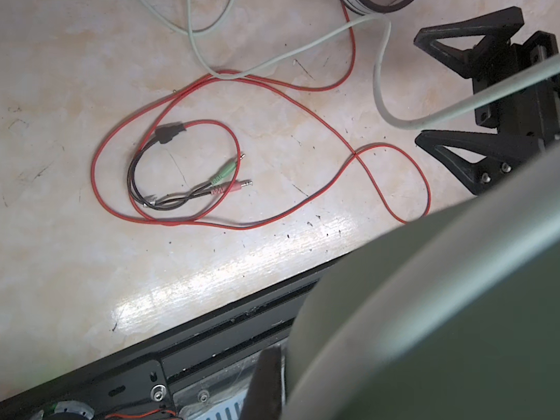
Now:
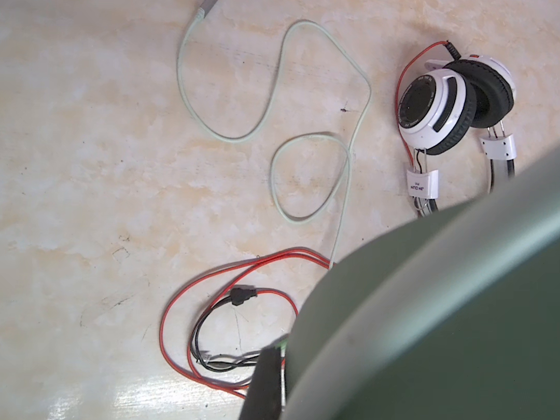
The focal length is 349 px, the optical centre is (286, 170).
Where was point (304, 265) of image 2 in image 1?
[228, 87]
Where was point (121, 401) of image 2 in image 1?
[81, 260]
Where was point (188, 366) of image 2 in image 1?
[137, 213]
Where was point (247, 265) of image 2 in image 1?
[165, 102]
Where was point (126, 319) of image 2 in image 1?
[53, 188]
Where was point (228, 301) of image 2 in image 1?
[156, 142]
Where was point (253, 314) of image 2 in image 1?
[188, 149]
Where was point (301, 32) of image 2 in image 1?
out of view
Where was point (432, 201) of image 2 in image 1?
out of view
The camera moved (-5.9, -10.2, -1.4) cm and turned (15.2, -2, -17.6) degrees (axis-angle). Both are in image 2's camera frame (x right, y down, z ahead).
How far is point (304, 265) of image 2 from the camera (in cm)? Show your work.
Match in image 1: (228, 87)
Lens distortion: small, but non-square pixels can throw off triangulation
Depth ≈ 41.7 cm
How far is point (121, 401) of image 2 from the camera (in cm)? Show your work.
Match in image 1: (81, 260)
Lens distortion: small, but non-square pixels can throw off triangulation
Depth ≈ 33.9 cm
